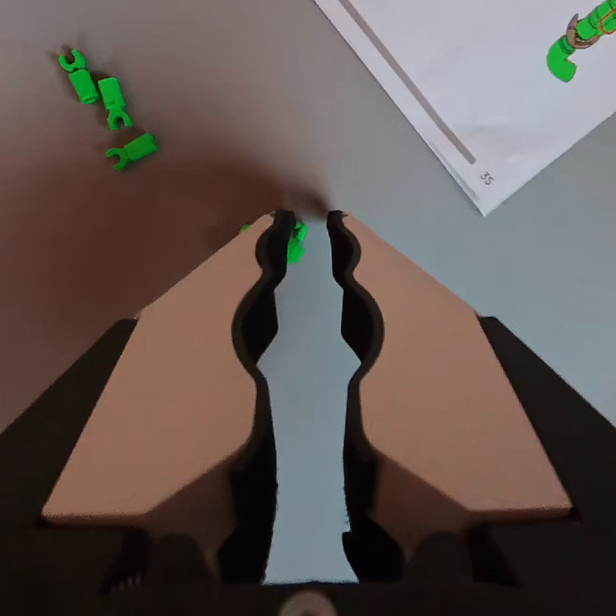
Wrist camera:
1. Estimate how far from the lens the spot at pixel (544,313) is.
16.2 cm
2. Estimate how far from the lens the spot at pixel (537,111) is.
14.9 cm
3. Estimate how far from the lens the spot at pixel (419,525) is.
7.1 cm
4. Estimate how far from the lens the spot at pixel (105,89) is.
14.3 cm
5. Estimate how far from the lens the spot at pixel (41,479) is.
7.1 cm
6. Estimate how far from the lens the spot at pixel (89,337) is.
16.3 cm
